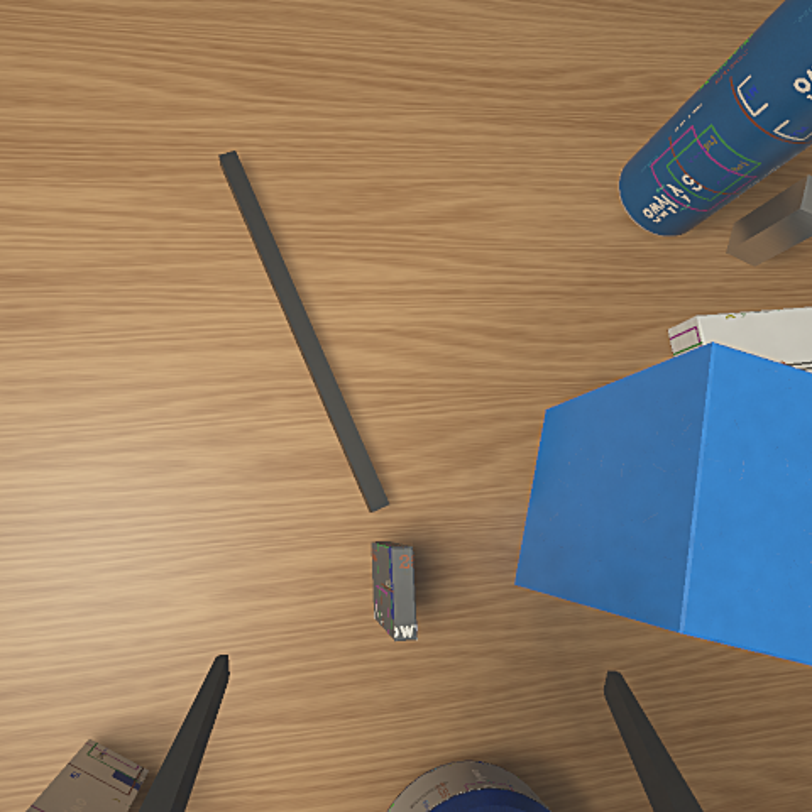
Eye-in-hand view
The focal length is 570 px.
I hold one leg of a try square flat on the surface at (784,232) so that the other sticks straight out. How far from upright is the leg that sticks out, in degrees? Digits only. 90
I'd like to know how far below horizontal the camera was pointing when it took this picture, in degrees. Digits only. 74
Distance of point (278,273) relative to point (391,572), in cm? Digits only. 15
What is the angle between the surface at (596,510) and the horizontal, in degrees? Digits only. 90
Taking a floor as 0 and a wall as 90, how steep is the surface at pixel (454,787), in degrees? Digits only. 89
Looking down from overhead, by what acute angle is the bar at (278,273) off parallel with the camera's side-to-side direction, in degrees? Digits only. 65
